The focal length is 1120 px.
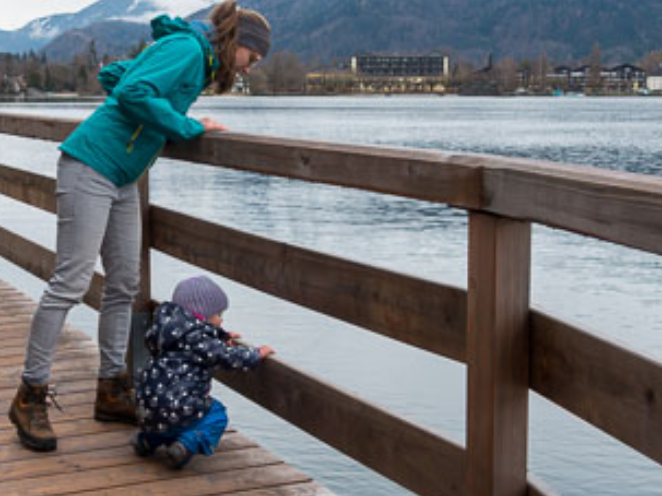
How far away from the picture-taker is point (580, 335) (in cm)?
271

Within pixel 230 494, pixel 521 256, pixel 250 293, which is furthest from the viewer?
pixel 250 293

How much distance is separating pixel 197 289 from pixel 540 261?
15.9m

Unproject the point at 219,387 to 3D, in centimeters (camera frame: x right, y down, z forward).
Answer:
(-84, 105, 853)

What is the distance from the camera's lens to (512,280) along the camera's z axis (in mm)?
2838

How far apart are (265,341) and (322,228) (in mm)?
10467

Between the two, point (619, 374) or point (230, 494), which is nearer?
point (619, 374)

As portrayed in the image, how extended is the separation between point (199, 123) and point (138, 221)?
565 mm

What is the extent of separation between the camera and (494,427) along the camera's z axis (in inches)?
115

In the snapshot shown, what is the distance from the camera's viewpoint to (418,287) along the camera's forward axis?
3.27m

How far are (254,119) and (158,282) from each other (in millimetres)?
52830

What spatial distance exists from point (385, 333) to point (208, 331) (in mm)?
833

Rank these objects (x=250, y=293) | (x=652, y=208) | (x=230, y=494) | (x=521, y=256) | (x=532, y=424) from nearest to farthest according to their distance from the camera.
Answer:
(x=652, y=208), (x=521, y=256), (x=230, y=494), (x=532, y=424), (x=250, y=293)

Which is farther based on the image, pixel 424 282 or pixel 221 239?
pixel 221 239

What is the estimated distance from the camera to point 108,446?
176 inches

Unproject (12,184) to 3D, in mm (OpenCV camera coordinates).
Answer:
(-2035, -399, 7003)

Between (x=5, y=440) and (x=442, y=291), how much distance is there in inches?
86.8

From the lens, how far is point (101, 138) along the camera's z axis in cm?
406

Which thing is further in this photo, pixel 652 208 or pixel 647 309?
pixel 647 309

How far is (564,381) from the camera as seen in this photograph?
9.10 feet

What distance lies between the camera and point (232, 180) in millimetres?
33497

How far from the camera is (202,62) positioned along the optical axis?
12.9ft

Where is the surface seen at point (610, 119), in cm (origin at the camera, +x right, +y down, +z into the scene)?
(1747, -822, 7334)
